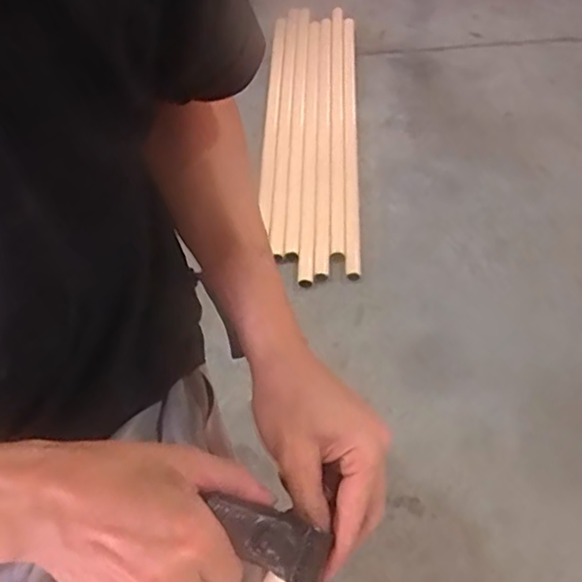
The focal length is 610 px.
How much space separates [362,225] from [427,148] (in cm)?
22.7

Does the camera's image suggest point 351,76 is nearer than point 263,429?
No

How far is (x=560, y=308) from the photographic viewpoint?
3.420 ft

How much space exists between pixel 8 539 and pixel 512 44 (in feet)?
4.88

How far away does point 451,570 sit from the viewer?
0.82 m

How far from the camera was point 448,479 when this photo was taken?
2.926 ft

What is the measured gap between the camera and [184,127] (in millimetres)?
409

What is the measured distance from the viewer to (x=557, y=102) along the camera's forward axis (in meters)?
1.34

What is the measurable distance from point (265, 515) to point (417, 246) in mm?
862

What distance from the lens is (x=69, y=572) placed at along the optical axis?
285 mm

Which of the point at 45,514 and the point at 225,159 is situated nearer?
the point at 45,514

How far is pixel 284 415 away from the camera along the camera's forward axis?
0.35 m

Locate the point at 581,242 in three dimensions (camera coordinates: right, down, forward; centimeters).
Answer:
(54.9, -9.2, 114.6)

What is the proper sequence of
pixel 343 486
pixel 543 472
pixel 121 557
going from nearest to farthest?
pixel 121 557
pixel 343 486
pixel 543 472

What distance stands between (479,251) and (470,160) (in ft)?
0.69

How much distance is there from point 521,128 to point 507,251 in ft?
0.88

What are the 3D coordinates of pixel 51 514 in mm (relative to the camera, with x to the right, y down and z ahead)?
(-114, 107, 289)

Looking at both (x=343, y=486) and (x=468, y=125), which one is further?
(x=468, y=125)

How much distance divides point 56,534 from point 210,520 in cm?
7.2

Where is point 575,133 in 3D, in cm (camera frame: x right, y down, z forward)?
(60.3, -33.4, 128.8)

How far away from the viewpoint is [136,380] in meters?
0.40

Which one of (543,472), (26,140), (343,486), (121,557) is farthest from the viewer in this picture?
(543,472)

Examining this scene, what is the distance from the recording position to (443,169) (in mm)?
1201
